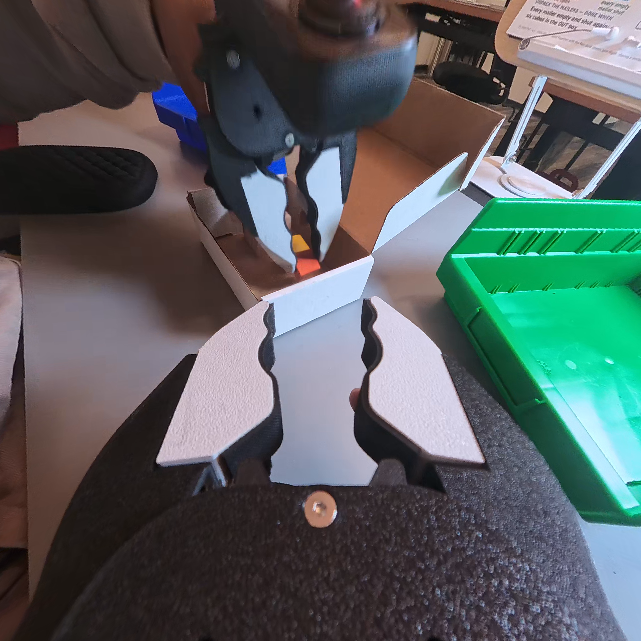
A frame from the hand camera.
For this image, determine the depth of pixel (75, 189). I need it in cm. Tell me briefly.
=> Approximately 29.1 centimeters.
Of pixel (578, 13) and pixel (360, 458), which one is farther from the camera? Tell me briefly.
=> Looks like pixel (578, 13).
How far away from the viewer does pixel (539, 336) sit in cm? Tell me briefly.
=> Close to 26.6 centimeters.
